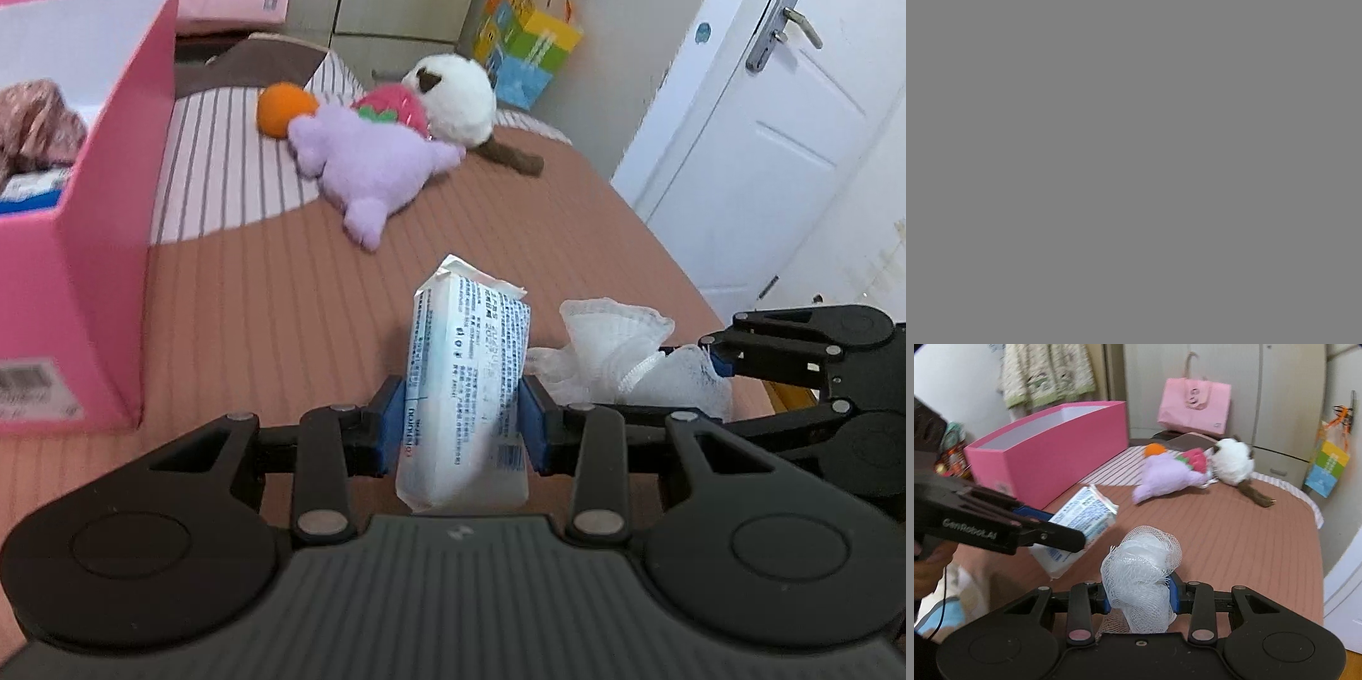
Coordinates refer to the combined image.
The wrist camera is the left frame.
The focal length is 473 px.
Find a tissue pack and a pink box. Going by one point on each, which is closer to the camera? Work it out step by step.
Tissue pack: pixel (465, 385), depth ≈ 14.3 cm
Pink box: pixel (73, 240), depth ≈ 9.0 cm
Depths: 9.0 < 14.3
Closer to the camera: pink box
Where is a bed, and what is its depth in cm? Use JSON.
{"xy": [484, 228], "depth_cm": 31.8}
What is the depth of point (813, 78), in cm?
70.8
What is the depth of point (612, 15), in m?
0.709
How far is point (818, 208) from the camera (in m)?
1.085
